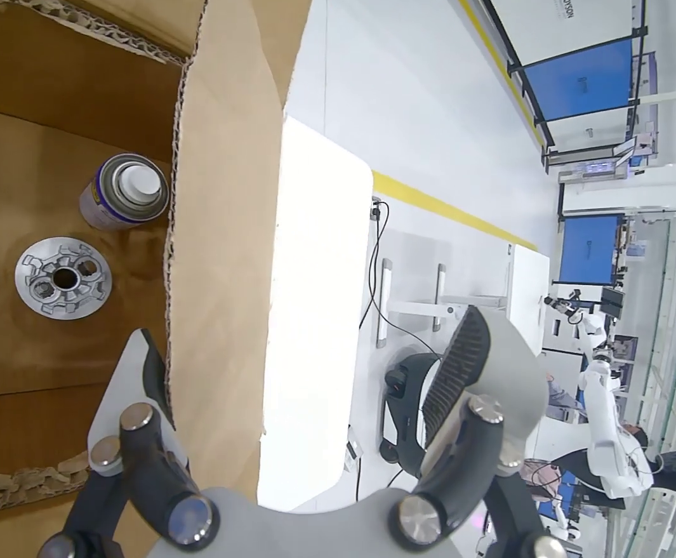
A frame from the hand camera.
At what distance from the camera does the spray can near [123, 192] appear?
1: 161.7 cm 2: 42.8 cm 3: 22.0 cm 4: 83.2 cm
3
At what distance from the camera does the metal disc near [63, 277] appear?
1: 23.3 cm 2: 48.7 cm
1
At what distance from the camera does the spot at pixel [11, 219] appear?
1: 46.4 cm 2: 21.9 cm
2
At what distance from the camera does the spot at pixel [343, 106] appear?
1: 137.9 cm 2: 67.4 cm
1
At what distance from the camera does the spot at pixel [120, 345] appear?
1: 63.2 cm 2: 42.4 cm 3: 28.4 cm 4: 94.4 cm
3
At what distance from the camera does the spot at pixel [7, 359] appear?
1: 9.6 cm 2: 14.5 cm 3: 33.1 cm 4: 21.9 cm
4
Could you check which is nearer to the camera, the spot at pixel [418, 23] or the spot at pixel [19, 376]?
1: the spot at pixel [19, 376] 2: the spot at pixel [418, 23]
1
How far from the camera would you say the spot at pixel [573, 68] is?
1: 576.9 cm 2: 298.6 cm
2
